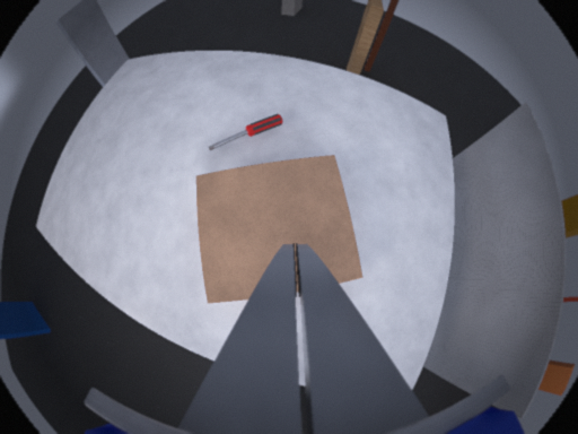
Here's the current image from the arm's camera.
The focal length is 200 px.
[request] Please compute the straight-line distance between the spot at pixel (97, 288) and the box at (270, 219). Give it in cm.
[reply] Approx. 39.3 centimeters.
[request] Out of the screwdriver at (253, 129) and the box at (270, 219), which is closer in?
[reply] The box.
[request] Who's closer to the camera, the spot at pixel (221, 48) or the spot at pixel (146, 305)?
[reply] The spot at pixel (146, 305).
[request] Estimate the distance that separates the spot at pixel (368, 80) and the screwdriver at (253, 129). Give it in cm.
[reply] Approx. 33.1 centimeters.
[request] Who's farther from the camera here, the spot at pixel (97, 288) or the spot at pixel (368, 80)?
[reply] The spot at pixel (368, 80).
